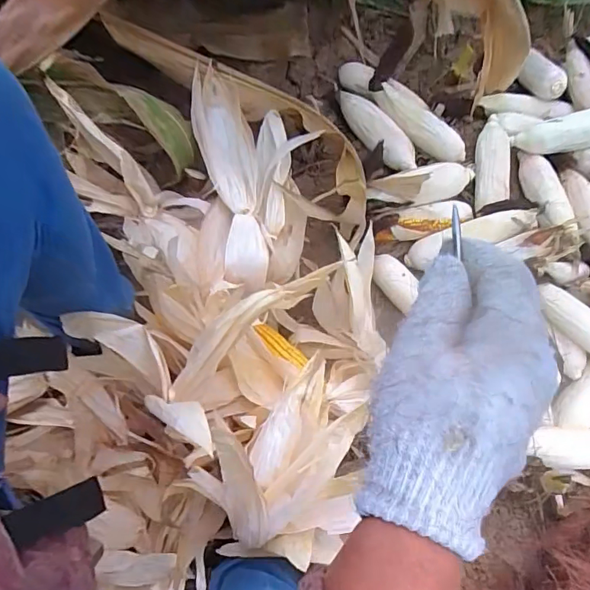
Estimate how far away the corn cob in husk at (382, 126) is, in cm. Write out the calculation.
Edge pixels: (338, 91), (415, 168)
Physical size ≈ 19.7 cm
Apparent size = sqrt((415 - 338)^2 + (168 - 91)^2) = 109 px
Focal length ≈ 450 px
Distance = focal length * physical size / apparent size = 450 * 19.7 / 109 = 81.3 cm
